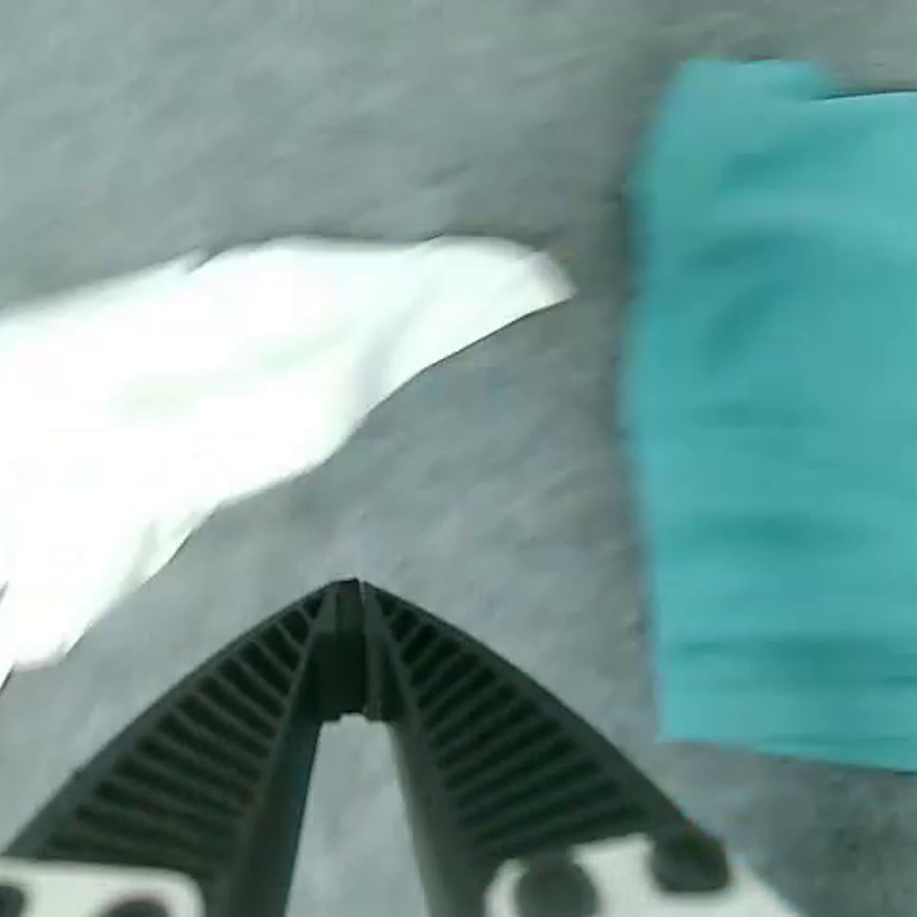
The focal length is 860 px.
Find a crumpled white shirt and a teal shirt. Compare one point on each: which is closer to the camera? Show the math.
Crumpled white shirt: pixel (182, 421), depth ~ 24.0 cm
Teal shirt: pixel (814, 421), depth ~ 26.7 cm
Compare the depths: 24.0 < 26.7
Closer: crumpled white shirt
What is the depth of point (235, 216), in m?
0.293
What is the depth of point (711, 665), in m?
0.271
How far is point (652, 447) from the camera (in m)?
0.274
